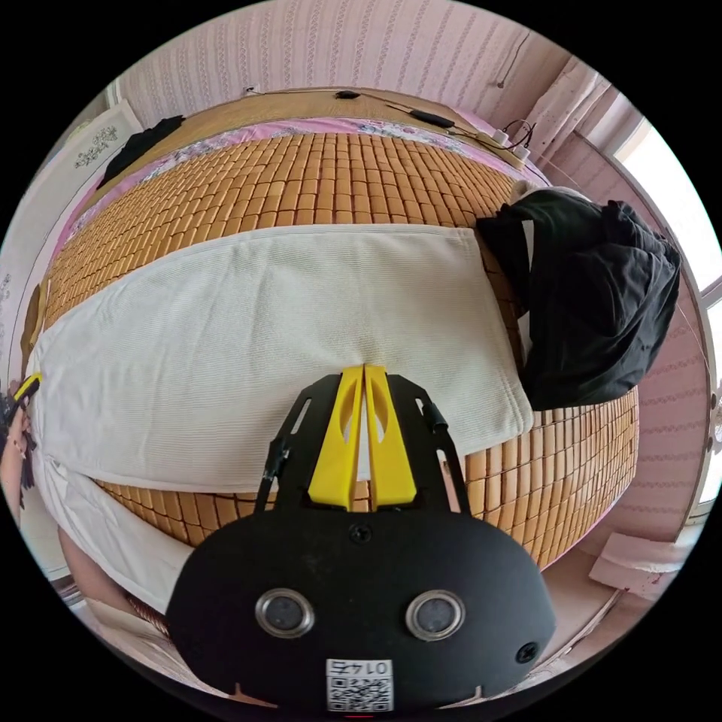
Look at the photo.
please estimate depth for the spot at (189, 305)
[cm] 17.6 centimeters
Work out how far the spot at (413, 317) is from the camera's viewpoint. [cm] 20.3 centimeters
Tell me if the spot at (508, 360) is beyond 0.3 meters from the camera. No
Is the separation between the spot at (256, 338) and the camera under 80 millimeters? No
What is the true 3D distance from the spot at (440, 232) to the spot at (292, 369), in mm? 247 millimeters
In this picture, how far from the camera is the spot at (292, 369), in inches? 7.1 inches
